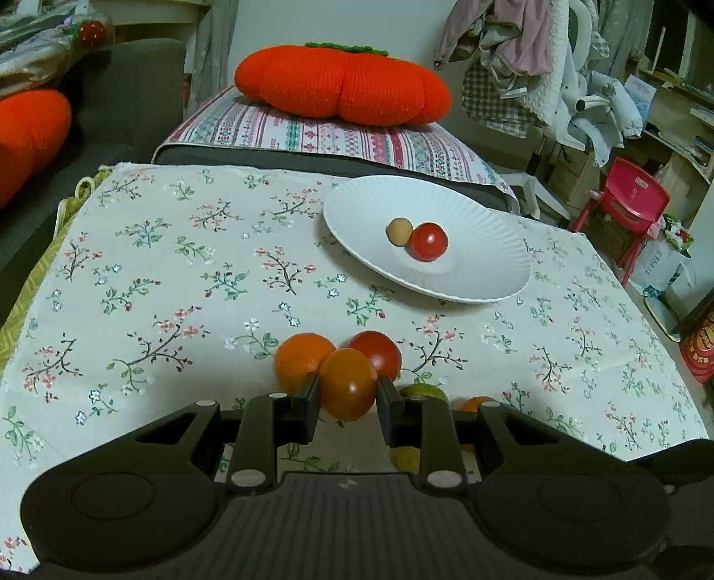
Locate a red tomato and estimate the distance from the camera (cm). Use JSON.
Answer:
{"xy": [379, 353], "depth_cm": 20.5}

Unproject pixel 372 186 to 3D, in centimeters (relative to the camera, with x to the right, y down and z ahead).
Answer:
(2.8, -13.4, 35.8)

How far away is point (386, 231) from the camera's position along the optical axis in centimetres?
34.2

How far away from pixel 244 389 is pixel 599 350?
36.0cm

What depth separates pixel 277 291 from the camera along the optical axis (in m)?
0.260

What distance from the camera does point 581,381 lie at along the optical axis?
0.256 metres

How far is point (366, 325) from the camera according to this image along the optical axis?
0.837 ft

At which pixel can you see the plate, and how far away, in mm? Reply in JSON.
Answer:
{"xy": [473, 277], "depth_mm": 306}

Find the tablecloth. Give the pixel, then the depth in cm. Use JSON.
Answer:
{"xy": [179, 268], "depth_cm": 25.8}

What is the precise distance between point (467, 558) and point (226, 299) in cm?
24.1

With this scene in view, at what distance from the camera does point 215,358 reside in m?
0.208

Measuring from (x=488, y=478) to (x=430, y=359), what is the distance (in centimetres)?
18.9

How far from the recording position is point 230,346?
217 millimetres

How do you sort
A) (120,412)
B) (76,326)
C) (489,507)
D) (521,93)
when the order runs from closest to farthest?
(489,507) < (120,412) < (76,326) < (521,93)

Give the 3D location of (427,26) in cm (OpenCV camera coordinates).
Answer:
(43.3, -151.7, 129.5)

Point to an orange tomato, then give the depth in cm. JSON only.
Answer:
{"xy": [348, 384], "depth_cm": 14.5}

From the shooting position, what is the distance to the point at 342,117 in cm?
46.2

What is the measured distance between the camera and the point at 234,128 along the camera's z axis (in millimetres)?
389

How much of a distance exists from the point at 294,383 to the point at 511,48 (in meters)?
1.167

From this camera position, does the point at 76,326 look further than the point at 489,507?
Yes

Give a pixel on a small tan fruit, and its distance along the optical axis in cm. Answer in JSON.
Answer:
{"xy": [400, 231], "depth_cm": 32.6}

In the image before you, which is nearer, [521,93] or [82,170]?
[82,170]
